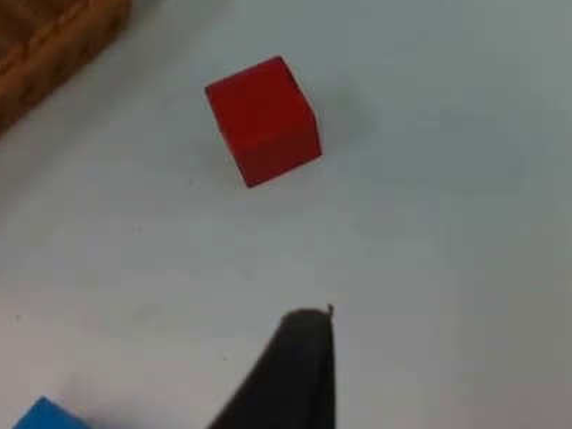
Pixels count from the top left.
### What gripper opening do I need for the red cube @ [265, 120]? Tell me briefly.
5.1cm

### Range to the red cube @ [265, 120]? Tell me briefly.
It's about 48.3cm away.

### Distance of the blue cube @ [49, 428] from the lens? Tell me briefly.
Close to 40.4cm.

